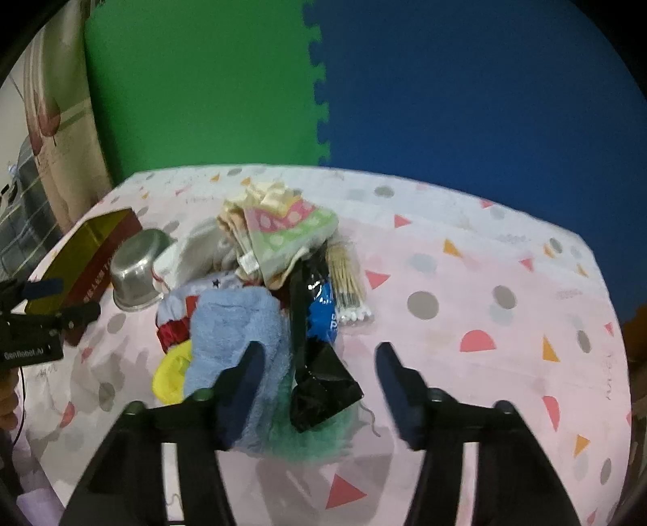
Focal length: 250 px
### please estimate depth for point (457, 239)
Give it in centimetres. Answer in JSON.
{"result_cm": 27.5}

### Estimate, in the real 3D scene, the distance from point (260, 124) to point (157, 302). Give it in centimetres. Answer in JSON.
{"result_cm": 36.0}

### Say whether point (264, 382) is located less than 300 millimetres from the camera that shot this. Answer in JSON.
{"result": true}

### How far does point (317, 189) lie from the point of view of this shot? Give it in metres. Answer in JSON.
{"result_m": 0.362}

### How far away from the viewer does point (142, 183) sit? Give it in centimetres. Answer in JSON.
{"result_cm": 49.9}

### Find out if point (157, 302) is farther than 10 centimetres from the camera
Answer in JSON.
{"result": true}

